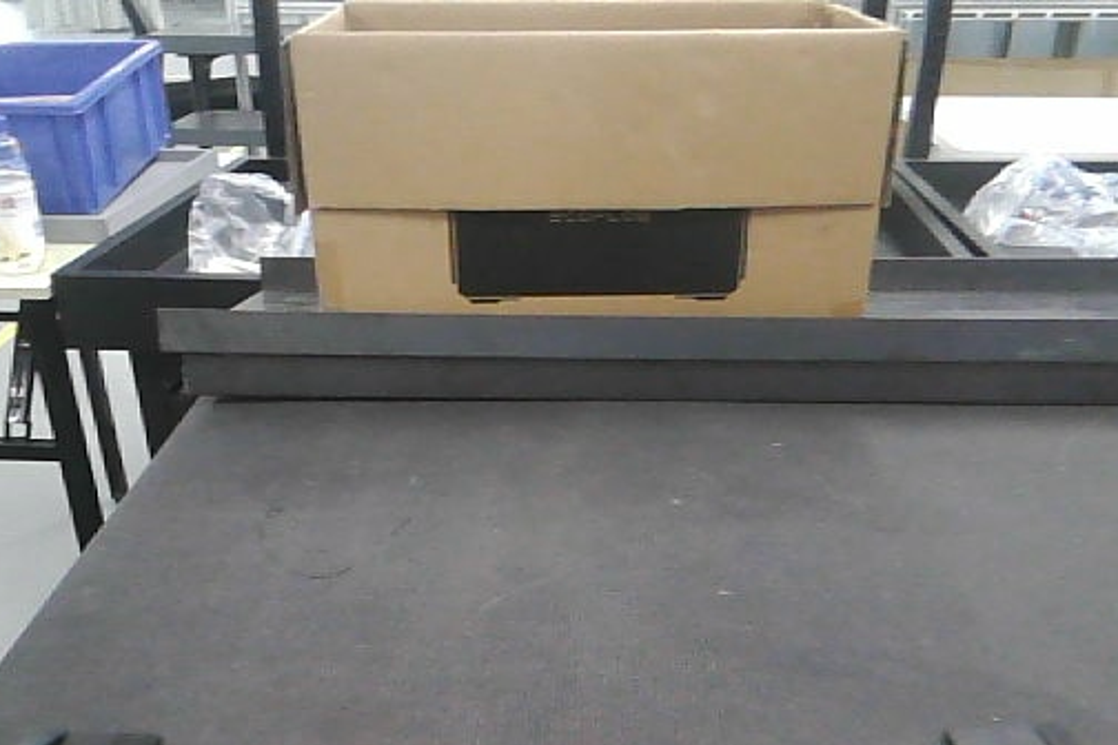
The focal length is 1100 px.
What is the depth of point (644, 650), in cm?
63.9
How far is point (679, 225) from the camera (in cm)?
89.5
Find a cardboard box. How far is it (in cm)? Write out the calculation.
Pixel: (593, 154)
Edges: (300, 158), (892, 158)
Apparent span = 892 - 300 = 592 px
Physical span: about 46.4 cm
Distance from the camera = focal length * physical span / apparent span = 1100 * 46.4 / 592 = 86.2 cm
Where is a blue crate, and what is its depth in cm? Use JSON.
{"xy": [12, 114], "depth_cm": 144.7}
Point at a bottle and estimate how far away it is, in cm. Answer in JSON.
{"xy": [3, 191], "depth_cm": 134.0}
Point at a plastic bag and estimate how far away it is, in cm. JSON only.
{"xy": [1068, 205], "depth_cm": 157.9}
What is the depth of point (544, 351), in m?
0.915
